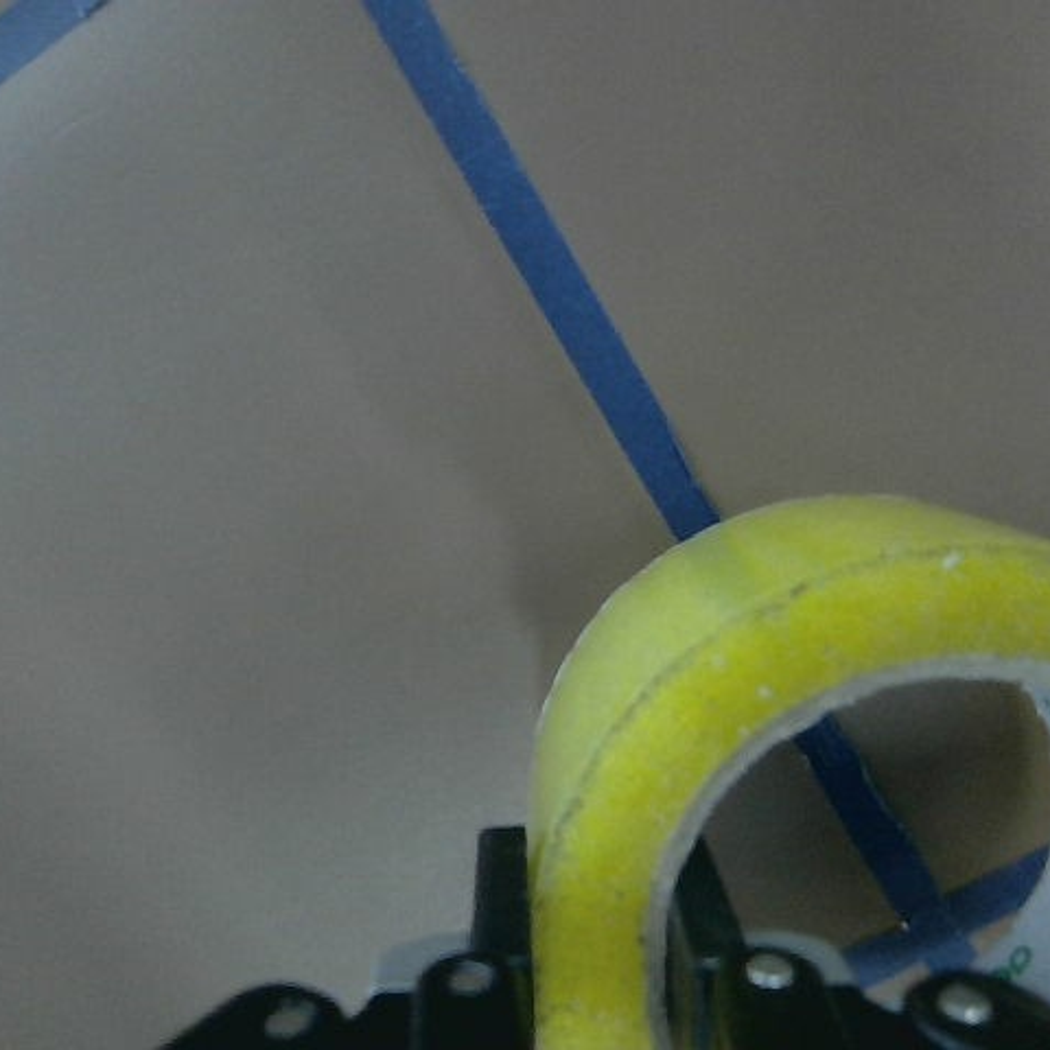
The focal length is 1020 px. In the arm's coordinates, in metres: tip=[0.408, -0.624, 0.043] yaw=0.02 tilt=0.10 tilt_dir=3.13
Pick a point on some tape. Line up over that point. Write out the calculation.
Tape: pixel (795, 611)
Spot straight below the gripper: (589, 891)
Error right in the picture ≈ 0.028 m
Error up in the picture ≈ 0.049 m
Picture right, in the arm's axes = (cos(yaw), sin(yaw)) = (cos(0.02), sin(0.02)) = (1.000, 0.020)
Picture up, in the arm's axes = (-sin(yaw), cos(yaw)) = (-0.020, 1.000)
Move = error right · picture right + error up · picture up = 0.028 · (1.000, 0.020) + 0.049 · (-0.020, 1.000) = (0.027, 0.050) m
Target = tip + move = (0.408, -0.624) + (0.027, 0.050) = (0.435, -0.574) m
Length of the move = √(0.027² + 0.050²) = 0.057 m
Lined up before moving (within 0.02 m)? 0.057 ≥ 0.02, so no
